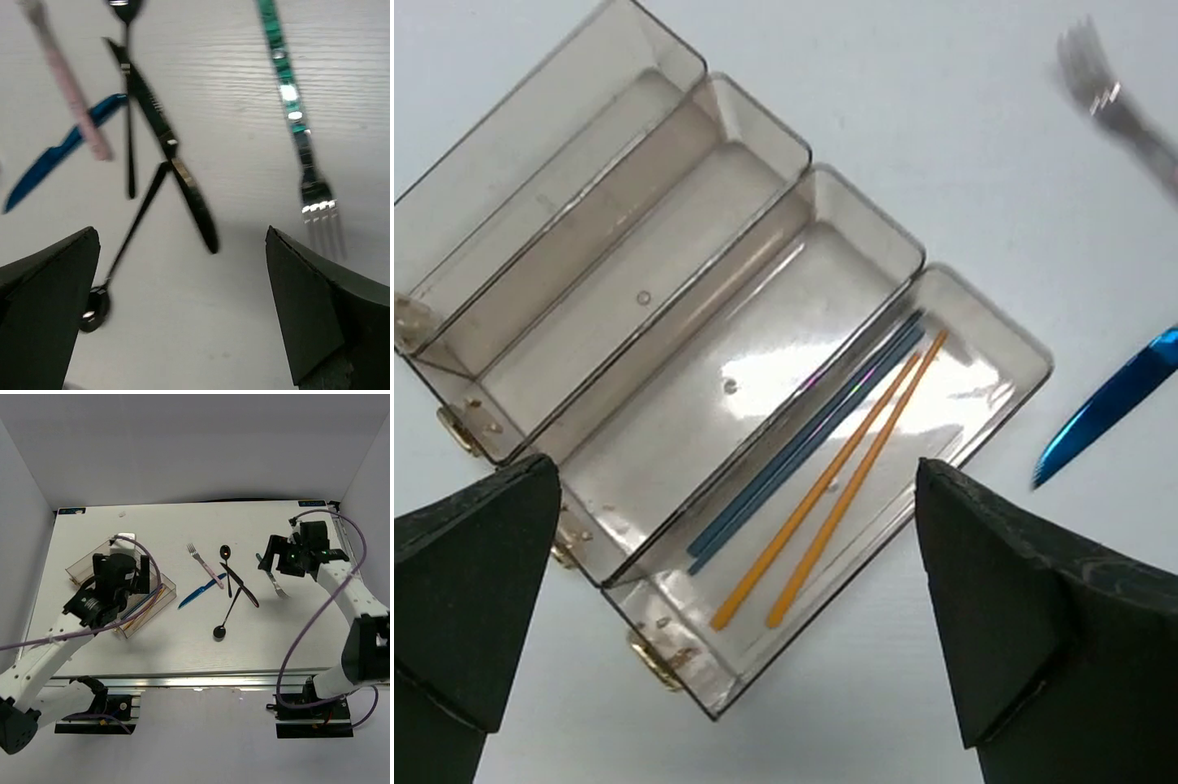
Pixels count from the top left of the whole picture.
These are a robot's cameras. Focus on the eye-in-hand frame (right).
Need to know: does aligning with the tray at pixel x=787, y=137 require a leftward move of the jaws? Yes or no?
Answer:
No
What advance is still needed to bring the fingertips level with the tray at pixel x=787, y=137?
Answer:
About 237mm
